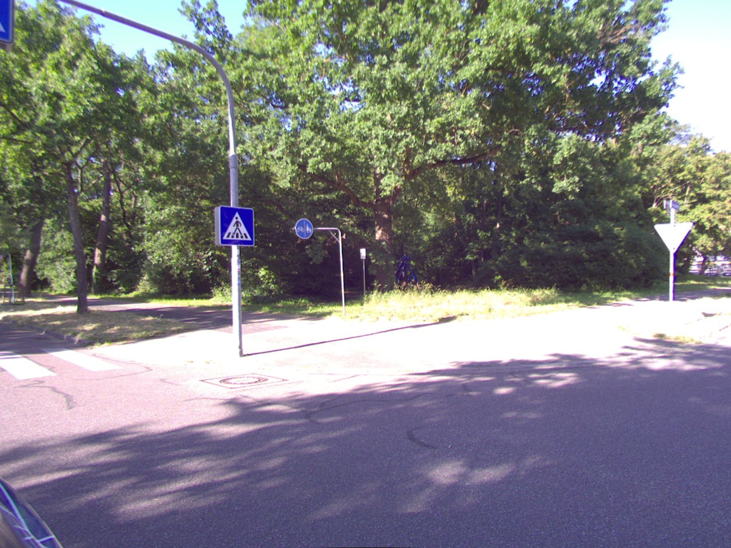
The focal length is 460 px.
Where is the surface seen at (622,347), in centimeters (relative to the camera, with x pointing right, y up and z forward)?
(543, -152, 958)

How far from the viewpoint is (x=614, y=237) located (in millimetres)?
27703

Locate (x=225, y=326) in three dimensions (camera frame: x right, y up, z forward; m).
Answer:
(-4.24, -1.55, 13.90)

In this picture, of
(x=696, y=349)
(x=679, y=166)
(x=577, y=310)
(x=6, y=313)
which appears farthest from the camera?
(x=679, y=166)

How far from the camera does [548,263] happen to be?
26.8m

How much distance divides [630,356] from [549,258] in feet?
62.8

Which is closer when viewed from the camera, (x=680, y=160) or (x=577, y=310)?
(x=577, y=310)

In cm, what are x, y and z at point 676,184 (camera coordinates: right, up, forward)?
(2626, 732, 3812)

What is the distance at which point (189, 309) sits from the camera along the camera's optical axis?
20.6 m

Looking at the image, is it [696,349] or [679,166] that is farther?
[679,166]

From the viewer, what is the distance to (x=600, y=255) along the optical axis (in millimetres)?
26075

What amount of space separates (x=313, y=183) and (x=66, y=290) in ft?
98.5

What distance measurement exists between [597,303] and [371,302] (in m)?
9.23

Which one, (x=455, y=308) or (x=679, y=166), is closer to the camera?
(x=455, y=308)

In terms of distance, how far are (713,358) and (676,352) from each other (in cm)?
76

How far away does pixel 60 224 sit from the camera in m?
35.7

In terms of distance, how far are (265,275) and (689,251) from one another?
33.9 m

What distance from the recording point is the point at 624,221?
32.5m

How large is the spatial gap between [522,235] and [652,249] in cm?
789

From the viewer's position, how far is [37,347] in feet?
36.6

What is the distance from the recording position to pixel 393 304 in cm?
1876

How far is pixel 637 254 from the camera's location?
2600cm

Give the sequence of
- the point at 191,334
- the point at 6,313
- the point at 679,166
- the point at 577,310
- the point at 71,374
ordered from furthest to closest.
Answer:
the point at 679,166
the point at 6,313
the point at 577,310
the point at 191,334
the point at 71,374
